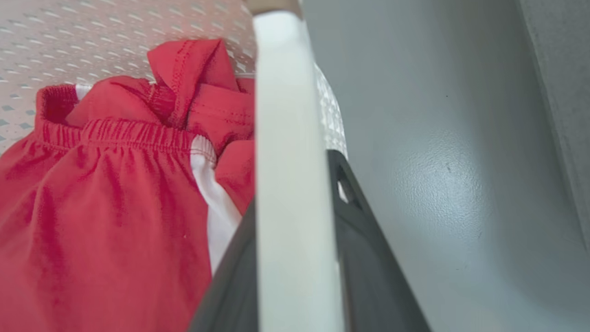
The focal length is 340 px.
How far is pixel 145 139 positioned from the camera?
14.3cm

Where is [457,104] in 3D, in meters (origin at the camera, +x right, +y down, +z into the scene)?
(0.096, -0.036, 0.195)

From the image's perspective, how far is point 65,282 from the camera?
0.437ft

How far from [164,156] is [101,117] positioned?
41mm

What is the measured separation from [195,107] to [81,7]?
0.214 feet

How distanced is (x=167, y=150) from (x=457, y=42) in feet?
0.56

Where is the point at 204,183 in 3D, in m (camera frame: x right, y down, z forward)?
(-0.037, 0.007, 0.139)

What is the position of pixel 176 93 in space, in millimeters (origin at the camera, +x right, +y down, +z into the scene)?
(-55, -34, 154)

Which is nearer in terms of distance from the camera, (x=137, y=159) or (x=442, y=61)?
(x=137, y=159)

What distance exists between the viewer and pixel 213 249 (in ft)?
0.46

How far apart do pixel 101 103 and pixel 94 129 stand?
0.02 metres

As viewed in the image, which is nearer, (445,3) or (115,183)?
(115,183)

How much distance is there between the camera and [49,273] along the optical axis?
131 mm

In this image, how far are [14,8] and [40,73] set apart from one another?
2.30 inches

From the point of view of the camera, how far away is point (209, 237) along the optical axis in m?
0.14

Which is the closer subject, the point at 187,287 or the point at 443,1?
the point at 187,287

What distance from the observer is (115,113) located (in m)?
0.15

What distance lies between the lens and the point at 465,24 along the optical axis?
0.19 metres

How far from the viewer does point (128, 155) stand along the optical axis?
142 millimetres

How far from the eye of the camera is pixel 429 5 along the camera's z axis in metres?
0.19

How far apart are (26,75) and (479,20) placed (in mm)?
268
